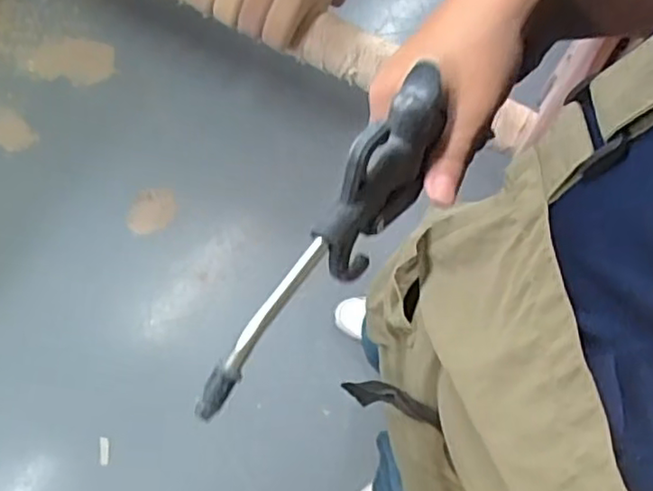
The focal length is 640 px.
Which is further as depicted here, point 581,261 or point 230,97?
point 230,97

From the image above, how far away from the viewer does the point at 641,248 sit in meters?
0.200

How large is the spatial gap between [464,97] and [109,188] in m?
1.166

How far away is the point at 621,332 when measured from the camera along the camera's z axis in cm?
20.3

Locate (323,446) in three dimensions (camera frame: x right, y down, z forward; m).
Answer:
(-0.006, 0.392, 1.247)

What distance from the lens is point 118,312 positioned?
130.9 centimetres

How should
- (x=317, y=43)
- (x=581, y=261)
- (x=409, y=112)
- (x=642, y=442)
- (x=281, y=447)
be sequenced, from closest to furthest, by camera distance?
(x=642, y=442)
(x=581, y=261)
(x=409, y=112)
(x=317, y=43)
(x=281, y=447)

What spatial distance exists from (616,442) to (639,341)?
32 mm

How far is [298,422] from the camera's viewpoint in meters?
1.258

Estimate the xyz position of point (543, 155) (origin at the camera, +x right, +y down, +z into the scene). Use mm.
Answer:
(82, -34, 242)

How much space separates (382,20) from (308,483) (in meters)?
0.991

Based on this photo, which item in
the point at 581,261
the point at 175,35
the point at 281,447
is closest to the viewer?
the point at 581,261

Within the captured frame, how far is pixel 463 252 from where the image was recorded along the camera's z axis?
0.948 ft

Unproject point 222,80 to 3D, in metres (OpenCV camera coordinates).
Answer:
(-0.225, -0.356, 1.383)

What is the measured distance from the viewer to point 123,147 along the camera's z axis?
136.0 cm

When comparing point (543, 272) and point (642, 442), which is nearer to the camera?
point (642, 442)

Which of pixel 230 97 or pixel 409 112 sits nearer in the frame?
pixel 409 112

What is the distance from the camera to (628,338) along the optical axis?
20.0 centimetres

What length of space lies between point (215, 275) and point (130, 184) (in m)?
0.263

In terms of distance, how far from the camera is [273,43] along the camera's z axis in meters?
1.100

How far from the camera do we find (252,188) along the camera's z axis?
134.6cm

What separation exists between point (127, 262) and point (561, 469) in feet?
3.966

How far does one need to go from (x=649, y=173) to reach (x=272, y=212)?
3.777 feet
